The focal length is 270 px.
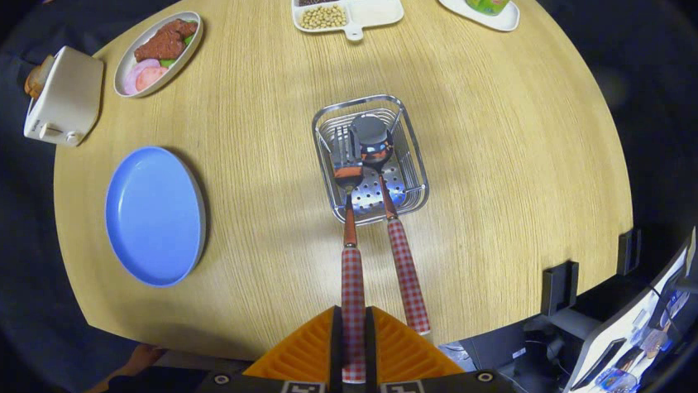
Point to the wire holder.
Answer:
(370, 158)

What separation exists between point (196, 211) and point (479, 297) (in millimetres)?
338

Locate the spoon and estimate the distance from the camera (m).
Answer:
(397, 240), 0.170 m

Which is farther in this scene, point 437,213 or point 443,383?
point 437,213

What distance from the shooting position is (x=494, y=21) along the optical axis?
0.278m

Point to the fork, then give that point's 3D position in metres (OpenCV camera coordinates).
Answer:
(351,256), at (0.002, 0.039, 0.148)

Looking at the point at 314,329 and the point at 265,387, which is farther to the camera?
the point at 314,329

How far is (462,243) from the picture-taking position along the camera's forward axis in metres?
0.272

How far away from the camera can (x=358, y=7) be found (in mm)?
287

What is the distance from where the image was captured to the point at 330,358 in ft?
0.285

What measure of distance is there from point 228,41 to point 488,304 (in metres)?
0.543

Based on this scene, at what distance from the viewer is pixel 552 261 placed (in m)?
0.261

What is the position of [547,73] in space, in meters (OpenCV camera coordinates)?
(0.286, -0.207, 0.273)

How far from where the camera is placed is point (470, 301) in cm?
26.6

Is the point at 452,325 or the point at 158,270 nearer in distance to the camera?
the point at 452,325

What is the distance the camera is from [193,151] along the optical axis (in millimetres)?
307

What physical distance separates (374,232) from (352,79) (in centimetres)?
20.5

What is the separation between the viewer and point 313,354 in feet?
0.295

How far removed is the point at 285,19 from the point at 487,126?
330mm

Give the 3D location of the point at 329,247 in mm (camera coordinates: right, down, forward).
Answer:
(-21, 63, 284)
